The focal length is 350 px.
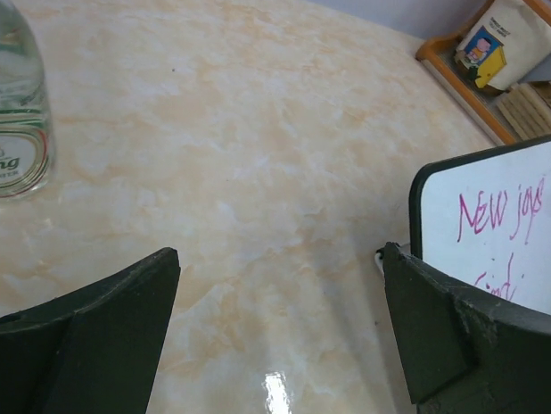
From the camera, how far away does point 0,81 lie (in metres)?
0.168

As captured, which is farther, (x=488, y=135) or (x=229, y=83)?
(x=488, y=135)

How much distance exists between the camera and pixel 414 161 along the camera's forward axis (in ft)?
1.499

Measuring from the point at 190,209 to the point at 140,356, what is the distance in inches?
7.39

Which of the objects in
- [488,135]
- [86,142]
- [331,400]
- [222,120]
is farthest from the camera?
[488,135]

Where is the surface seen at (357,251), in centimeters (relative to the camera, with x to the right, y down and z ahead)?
(7.9, 4.3, 33.7)

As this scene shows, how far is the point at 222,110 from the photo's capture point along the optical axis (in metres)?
0.362

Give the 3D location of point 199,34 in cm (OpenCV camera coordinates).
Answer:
(-9.0, -20.3, 41.0)

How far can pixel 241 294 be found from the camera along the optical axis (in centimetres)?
26.9

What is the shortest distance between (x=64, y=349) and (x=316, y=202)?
0.953 feet

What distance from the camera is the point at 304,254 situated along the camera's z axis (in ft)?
1.022

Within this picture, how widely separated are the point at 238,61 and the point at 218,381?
343 mm

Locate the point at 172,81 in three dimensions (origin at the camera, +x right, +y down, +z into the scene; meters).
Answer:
(-0.105, -0.128, 0.354)

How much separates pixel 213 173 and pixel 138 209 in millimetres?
76

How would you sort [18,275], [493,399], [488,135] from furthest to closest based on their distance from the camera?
[488,135] → [18,275] → [493,399]

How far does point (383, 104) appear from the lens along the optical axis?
0.497 meters

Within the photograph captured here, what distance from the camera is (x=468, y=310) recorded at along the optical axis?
8.1cm

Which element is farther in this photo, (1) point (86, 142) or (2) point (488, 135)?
(2) point (488, 135)

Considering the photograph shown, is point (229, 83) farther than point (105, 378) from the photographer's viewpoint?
Yes

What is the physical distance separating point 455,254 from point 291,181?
6.71 inches

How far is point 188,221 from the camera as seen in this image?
28.3 cm

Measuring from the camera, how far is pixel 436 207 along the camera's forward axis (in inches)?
8.21

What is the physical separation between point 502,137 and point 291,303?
48.5 cm
